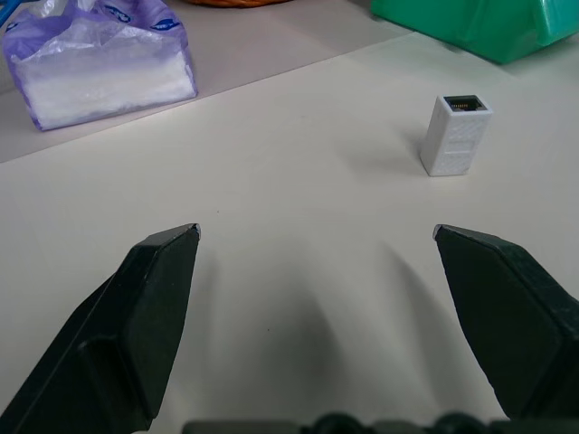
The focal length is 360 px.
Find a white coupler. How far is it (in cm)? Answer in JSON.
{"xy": [456, 136], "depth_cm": 16.0}
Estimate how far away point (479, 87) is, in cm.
22.5
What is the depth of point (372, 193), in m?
0.163
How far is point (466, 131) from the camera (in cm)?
15.8
